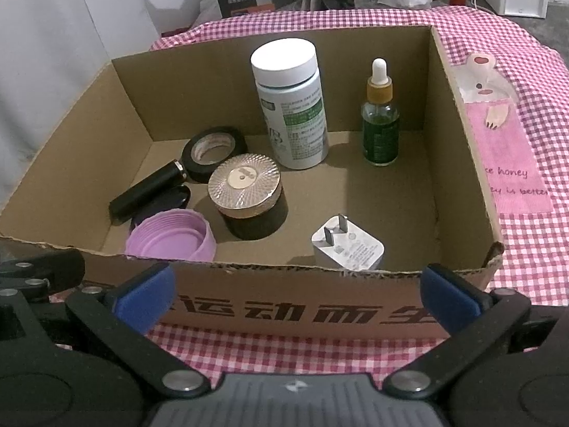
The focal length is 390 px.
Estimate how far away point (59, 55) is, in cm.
118.6
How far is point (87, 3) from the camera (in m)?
1.299
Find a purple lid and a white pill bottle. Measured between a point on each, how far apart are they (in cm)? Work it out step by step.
Purple lid: pixel (173, 241), depth: about 31.5 cm
White pill bottle: pixel (292, 109), depth: about 31.2 cm
Offset in the image plane: about 15.0 cm
Depth offset = 31.5 - 31.2 = 0.3 cm
Distance = sqrt(offset in the image plane^2 + depth offset^2) = sqrt(15.0^2 + 0.3^2) = 15.0 cm
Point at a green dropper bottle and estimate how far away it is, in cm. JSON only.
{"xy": [380, 119], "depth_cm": 31.8}
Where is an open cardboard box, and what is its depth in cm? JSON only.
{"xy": [292, 316], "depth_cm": 23.2}
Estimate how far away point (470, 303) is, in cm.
8.7
